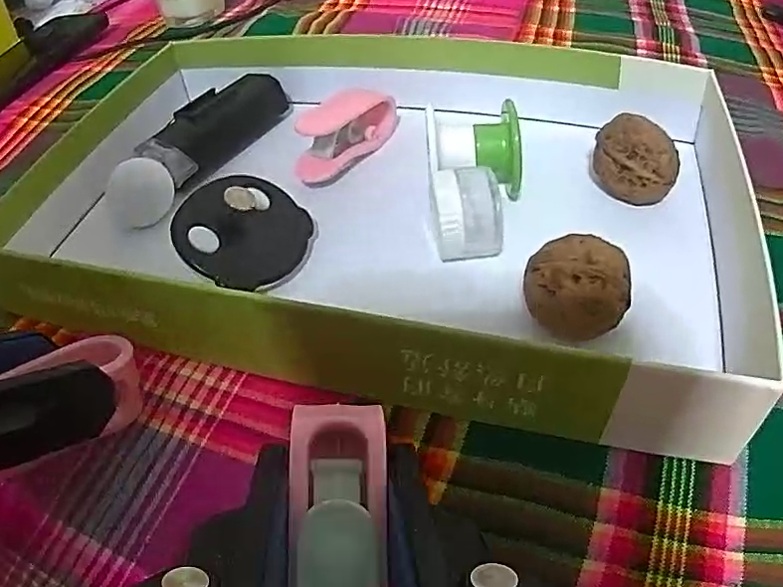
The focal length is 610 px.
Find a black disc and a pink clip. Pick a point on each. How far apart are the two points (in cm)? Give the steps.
Black disc: pixel (265, 246), depth ≈ 19.0 cm
Pink clip: pixel (353, 119), depth ≈ 21.5 cm
Difference across the image ≈ 5.7 cm
Depth difference = 21.5 - 19.0 = 2.5 cm
Total distance = √(difference across the image² + depth difference²) = √(5.7² + 2.5²) = 6.2 cm
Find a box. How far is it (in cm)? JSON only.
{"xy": [375, 317], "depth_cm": 13.3}
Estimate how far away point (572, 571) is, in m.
0.12
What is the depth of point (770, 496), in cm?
11.9
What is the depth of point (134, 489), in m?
0.15
